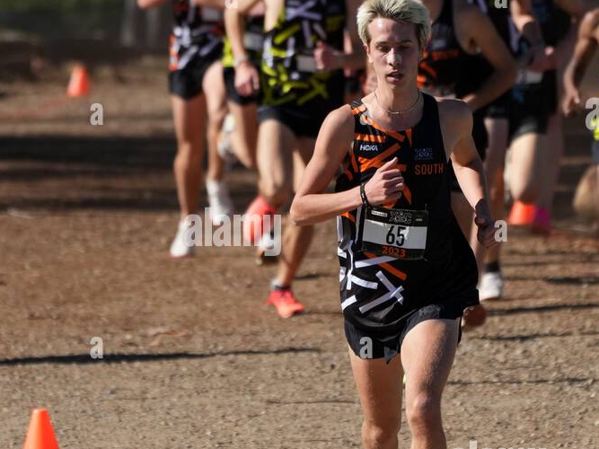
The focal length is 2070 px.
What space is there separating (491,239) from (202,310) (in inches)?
204

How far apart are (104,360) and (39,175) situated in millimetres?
5657

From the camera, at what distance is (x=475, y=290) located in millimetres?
7020

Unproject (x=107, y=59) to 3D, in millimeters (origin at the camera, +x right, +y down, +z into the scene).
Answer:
(-2094, -1796, 22509)

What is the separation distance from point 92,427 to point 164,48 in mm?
14538

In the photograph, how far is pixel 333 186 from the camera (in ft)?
25.3

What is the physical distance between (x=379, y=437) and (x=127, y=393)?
9.96 feet

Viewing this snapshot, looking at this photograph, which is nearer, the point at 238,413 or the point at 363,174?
the point at 363,174

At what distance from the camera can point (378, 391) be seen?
23.0 feet

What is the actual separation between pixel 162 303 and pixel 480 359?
2214 millimetres

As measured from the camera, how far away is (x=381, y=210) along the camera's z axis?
686cm

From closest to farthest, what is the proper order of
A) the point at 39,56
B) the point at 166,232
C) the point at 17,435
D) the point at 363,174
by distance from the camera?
the point at 363,174, the point at 17,435, the point at 166,232, the point at 39,56

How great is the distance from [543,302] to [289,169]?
1704 millimetres

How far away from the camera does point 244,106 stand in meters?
11.8

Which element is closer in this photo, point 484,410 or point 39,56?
point 484,410

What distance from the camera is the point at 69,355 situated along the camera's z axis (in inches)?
422

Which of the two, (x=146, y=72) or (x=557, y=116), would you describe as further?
(x=146, y=72)

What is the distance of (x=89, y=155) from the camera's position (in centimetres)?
1713

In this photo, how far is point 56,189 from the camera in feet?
50.9

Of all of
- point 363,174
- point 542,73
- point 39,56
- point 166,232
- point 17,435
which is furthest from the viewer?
point 39,56

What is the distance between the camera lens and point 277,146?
1109 cm

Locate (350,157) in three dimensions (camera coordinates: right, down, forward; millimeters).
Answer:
(172, -225, 6978)

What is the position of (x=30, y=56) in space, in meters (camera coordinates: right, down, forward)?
(-2.84, -1.78, 21.76)
